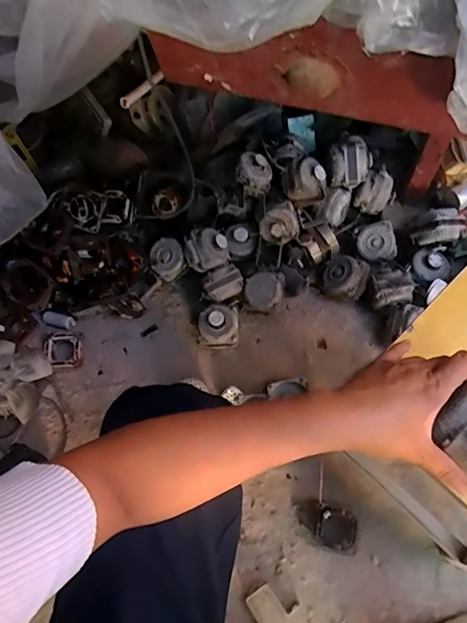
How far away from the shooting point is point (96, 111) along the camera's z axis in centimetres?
107.0

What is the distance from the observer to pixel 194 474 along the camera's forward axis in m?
0.359

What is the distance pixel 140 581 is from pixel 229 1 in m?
0.510

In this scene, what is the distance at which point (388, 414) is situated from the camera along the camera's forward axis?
36.8cm

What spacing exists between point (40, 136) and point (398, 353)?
0.950 m

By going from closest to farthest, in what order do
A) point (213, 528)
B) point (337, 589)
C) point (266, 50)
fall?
point (266, 50)
point (213, 528)
point (337, 589)

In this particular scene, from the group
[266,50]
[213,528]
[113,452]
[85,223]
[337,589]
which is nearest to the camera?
[113,452]

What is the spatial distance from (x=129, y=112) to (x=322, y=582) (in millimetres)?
1045

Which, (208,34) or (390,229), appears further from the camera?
(390,229)

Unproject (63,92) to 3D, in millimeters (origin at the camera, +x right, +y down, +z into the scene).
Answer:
(-180, -231, 493)

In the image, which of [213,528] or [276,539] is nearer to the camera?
[213,528]

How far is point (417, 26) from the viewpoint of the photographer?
346mm

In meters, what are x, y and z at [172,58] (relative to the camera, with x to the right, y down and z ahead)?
(-0.060, -0.252, 0.465)

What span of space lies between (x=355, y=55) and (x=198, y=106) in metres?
0.728

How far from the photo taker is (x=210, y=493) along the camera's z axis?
0.368 metres

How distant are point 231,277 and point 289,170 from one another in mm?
251

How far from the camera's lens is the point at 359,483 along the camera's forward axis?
833 millimetres

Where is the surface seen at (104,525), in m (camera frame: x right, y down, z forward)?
(-0.101, 0.168, 0.343)

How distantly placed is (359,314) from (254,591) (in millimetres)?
577

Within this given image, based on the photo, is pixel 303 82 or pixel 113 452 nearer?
pixel 113 452

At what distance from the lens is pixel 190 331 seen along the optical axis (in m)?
0.970

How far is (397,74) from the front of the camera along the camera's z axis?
15.86 inches

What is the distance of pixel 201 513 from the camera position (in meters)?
0.453
